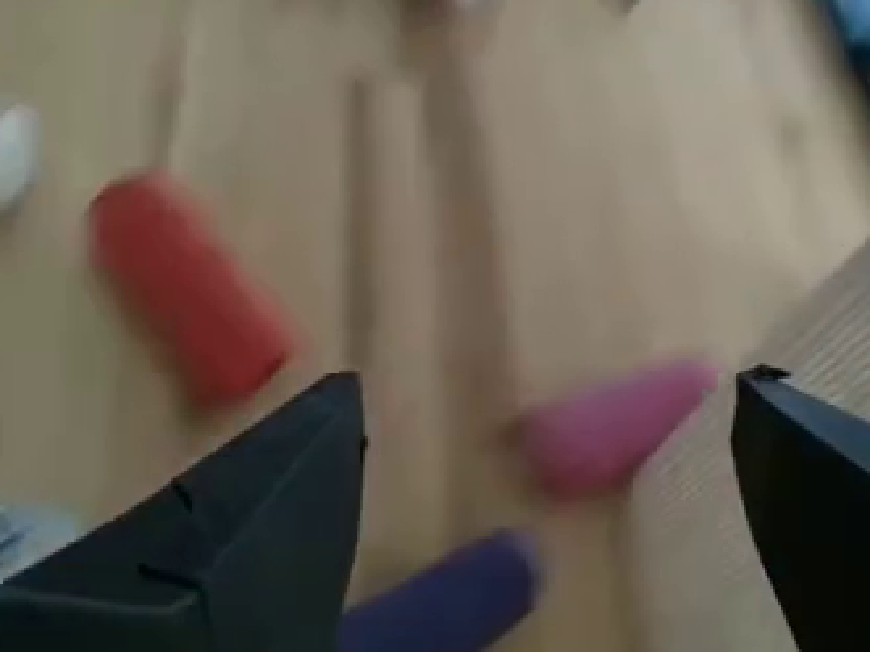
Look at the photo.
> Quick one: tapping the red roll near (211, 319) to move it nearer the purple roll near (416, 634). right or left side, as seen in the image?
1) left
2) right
1)
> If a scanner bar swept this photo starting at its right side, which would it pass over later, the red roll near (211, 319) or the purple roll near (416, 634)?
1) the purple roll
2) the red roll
2)
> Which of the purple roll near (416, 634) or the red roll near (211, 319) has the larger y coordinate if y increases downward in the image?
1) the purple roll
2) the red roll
1)
